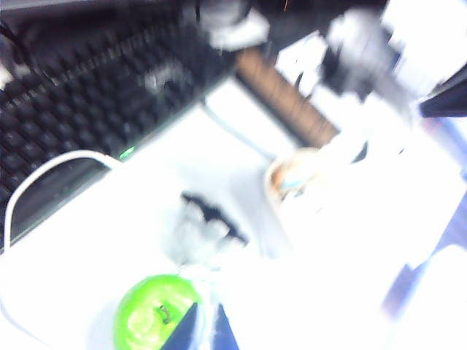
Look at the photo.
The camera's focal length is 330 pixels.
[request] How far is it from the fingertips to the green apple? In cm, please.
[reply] roughly 18.9 centimetres
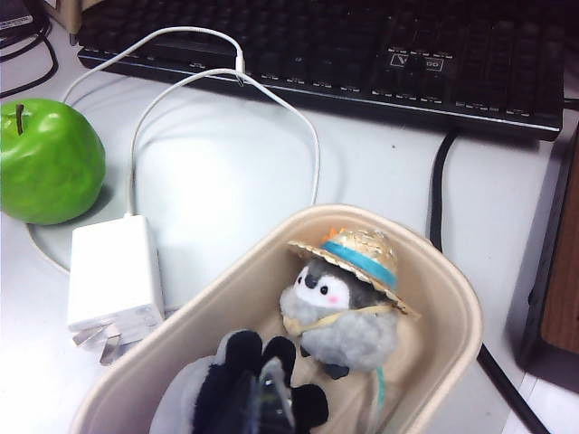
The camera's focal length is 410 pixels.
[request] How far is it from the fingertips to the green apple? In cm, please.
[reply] roughly 21.8 centimetres
